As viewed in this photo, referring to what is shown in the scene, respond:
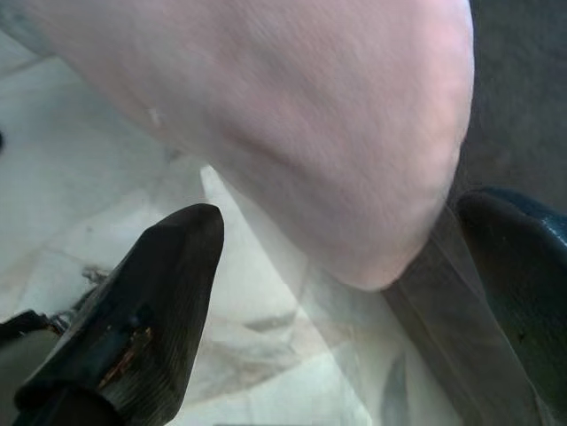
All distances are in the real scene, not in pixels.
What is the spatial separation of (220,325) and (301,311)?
155 mm

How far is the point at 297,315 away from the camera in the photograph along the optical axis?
67.8 cm

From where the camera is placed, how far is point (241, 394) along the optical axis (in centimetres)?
61.6

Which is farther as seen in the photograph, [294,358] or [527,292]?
[294,358]

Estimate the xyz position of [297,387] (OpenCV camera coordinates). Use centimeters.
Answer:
(2.5, 33.0, 64.5)

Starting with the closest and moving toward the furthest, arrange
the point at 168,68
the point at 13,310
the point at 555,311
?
the point at 555,311
the point at 168,68
the point at 13,310

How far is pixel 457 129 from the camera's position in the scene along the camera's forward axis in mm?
88

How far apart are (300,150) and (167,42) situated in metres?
0.043

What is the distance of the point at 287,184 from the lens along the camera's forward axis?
0.327 feet

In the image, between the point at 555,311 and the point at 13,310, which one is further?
the point at 13,310

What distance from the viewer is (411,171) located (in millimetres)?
87

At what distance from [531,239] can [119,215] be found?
0.647 metres

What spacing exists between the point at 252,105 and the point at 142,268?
0.045 metres

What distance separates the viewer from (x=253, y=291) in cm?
69.2

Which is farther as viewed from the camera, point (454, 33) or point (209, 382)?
point (209, 382)

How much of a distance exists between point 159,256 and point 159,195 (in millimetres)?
612

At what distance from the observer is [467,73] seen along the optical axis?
85 millimetres

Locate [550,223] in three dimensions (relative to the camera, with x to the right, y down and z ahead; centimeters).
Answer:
(5.2, 0.3, 6.9)

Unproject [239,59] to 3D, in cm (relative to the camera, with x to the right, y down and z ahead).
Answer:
(-1.0, -3.3, 8.2)

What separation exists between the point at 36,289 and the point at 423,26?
27.30 inches

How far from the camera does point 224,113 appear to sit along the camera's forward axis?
9.1 cm

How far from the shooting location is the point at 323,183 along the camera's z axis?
0.092 m

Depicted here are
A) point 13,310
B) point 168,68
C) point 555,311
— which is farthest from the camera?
point 13,310
